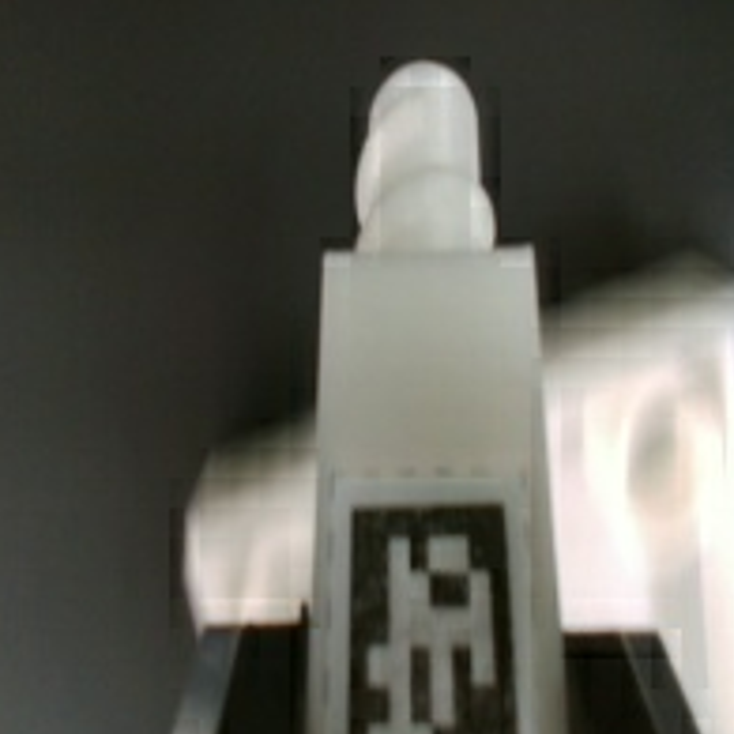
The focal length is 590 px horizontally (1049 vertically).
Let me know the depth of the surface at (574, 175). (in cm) 18.4 cm.
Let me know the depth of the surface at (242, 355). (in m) 0.192 m.
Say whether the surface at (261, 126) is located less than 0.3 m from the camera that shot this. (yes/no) Yes.
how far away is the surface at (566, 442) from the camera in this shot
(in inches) 7.7 in.
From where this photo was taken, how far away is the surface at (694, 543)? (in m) 0.198 m.
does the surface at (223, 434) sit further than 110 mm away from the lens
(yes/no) Yes.
